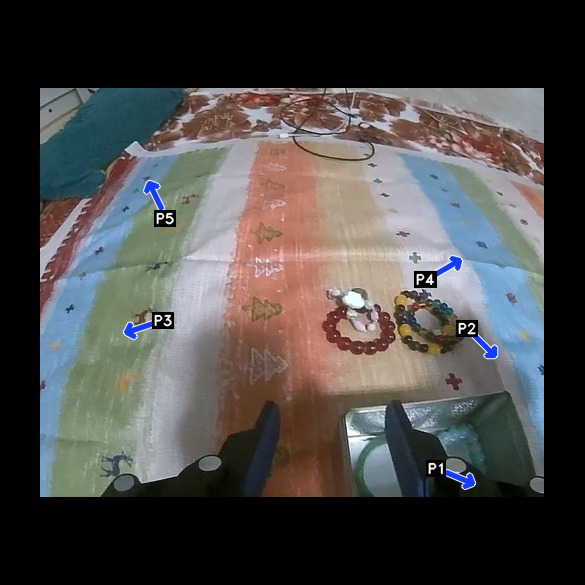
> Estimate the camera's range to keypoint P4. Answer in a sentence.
Keypoint P4 sits about 0.365 m away.
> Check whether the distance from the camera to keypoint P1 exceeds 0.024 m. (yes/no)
Yes
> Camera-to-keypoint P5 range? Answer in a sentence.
That's 0.532 m.
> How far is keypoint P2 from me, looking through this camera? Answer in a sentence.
It's roughly 0.273 m from the lens.
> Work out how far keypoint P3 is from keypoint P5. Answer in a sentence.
I get 0.370 m.
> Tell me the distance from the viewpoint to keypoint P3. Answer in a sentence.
That's 0.298 m.
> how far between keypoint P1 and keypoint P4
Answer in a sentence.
It comes to 0.374 m.
